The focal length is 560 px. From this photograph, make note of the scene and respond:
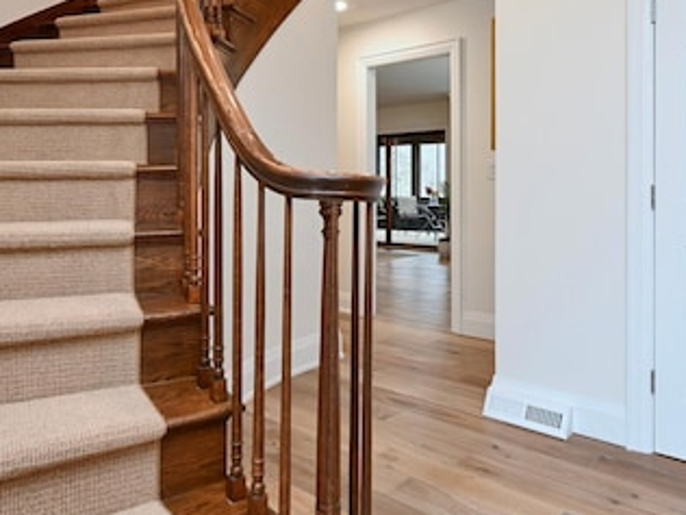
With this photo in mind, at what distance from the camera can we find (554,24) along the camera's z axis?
2331 millimetres

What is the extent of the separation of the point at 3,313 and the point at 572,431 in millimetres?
2140

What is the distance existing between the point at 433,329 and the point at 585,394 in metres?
1.83

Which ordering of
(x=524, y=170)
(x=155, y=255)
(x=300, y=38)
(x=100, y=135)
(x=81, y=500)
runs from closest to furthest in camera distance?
1. (x=81, y=500)
2. (x=155, y=255)
3. (x=100, y=135)
4. (x=524, y=170)
5. (x=300, y=38)

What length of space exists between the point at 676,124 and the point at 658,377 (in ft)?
3.19

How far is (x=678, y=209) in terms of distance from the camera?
213 centimetres

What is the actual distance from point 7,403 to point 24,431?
180 mm

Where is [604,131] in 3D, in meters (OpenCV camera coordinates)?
(1.06, -0.52, 2.24)

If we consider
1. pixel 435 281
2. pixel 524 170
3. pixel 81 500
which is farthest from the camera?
pixel 435 281

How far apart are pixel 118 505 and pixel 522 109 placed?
212 cm

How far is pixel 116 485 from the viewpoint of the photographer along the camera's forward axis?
4.03 ft

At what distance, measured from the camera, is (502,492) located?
6.53 feet

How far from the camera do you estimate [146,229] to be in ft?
5.80

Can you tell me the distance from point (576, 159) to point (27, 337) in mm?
2075

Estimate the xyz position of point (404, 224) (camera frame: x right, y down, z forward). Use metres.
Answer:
(1.21, -0.70, 10.97)

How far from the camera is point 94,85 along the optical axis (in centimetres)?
218

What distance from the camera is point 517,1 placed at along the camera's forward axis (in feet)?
7.94

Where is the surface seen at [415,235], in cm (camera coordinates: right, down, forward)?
(141, -48, 1091)

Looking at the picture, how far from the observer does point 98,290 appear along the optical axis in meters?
1.59

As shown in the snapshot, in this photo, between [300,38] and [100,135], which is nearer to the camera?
[100,135]

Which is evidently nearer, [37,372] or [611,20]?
[37,372]

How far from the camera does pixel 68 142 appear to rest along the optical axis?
198cm
